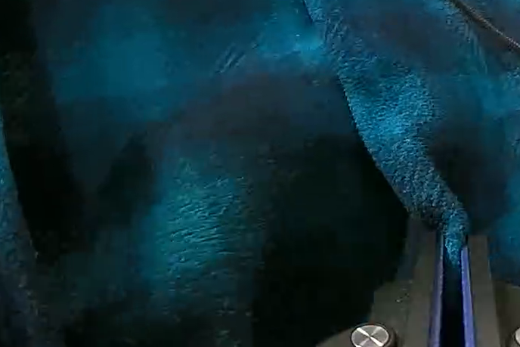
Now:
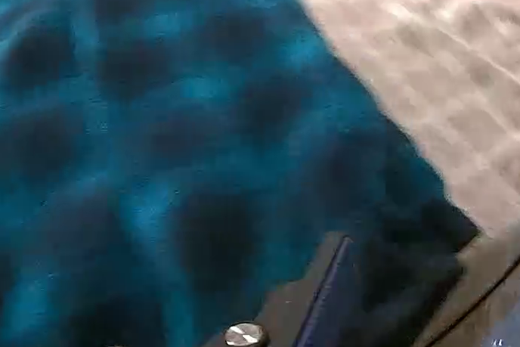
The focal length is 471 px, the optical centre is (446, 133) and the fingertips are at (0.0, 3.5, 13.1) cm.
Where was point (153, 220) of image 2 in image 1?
[396, 131]
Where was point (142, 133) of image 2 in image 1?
[364, 10]
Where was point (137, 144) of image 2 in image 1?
[359, 23]
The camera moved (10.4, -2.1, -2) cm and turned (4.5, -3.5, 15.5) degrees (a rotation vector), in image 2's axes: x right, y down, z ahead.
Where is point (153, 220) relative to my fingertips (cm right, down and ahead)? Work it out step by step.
Match in image 1: (396, 131)
Lens distortion: too large to triangulate
Depth by eye ≈ 14.6 cm
Right of the camera ≈ -10.7 cm
Down from the camera ≈ 3.2 cm
Offset = (right, down, depth) − fingertips = (-10.7, 3.2, 14.6) − (0.0, 3.5, 13.1) = (-10.7, -0.3, 1.5) cm
Would the fingertips close on that exact spot? no
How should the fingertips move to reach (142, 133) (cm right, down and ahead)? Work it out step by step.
Match in image 1: (364, 10)
Lens distortion: too large to triangulate
Depth by eye ≈ 16.9 cm
Right of the camera ≈ -12.9 cm
Down from the camera ≈ 0.0 cm
Offset = (right, down, depth) − fingertips = (-12.9, 0.0, 16.9) − (0.0, 3.5, 13.1) = (-12.9, -3.5, 3.8) cm
Would the fingertips close on that exact spot? no
